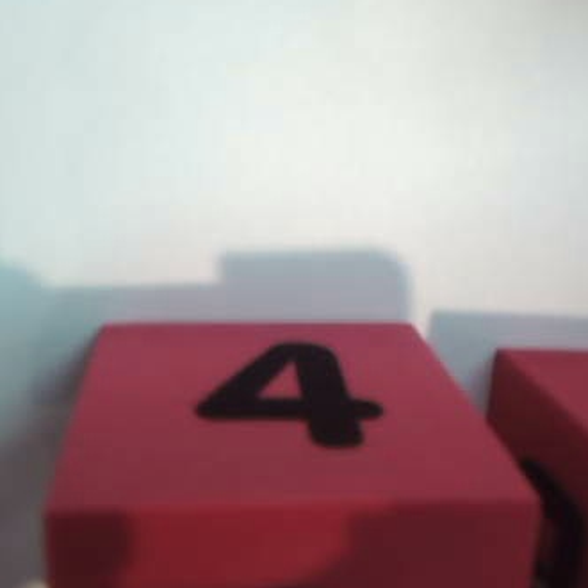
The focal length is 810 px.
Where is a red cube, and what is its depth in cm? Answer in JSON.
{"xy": [287, 506], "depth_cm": 8.0}
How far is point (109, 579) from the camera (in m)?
0.081
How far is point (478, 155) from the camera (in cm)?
12.7
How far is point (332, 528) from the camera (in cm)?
8.1
